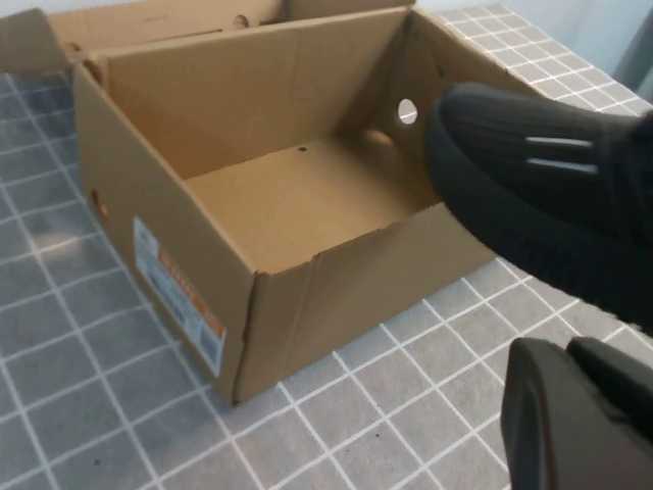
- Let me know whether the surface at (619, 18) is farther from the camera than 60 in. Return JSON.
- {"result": false}
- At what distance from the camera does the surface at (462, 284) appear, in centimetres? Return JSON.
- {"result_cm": 52.1}
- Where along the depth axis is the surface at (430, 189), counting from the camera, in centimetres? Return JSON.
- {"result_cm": 59.7}
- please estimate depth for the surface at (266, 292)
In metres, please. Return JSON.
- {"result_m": 0.318}
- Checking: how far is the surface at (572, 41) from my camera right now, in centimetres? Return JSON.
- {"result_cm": 108.0}
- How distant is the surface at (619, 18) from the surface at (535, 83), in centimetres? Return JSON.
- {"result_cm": 43.4}
